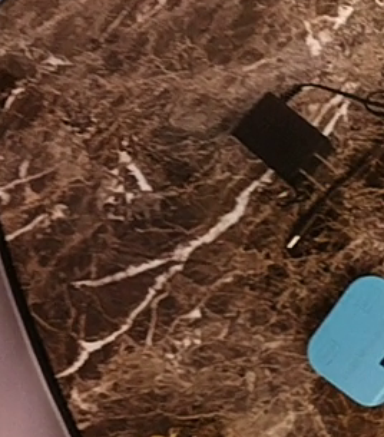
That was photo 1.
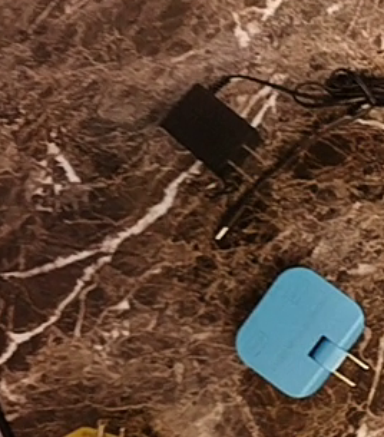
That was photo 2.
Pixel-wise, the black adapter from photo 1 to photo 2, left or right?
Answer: Left
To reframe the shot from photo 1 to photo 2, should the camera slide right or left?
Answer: Right
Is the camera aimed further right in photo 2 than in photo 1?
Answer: Yes
